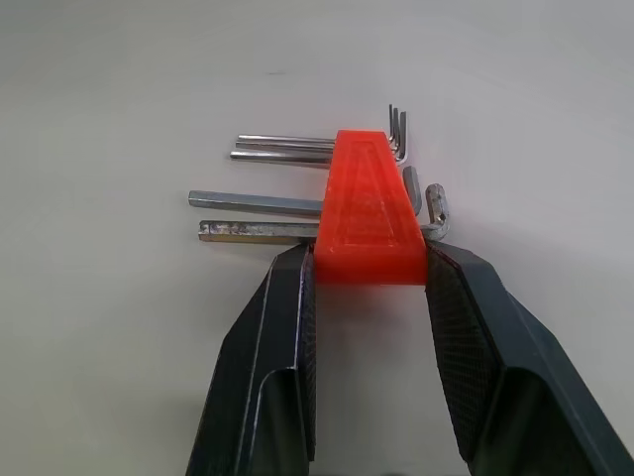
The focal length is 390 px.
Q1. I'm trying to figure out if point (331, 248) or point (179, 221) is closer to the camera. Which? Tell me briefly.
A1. Point (331, 248), I think.

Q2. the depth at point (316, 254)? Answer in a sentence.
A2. I'd say 0.090 m.

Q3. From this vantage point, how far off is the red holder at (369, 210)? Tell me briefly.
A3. Estimated at 0.097 m.

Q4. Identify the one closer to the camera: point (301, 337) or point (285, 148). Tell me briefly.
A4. Point (301, 337).

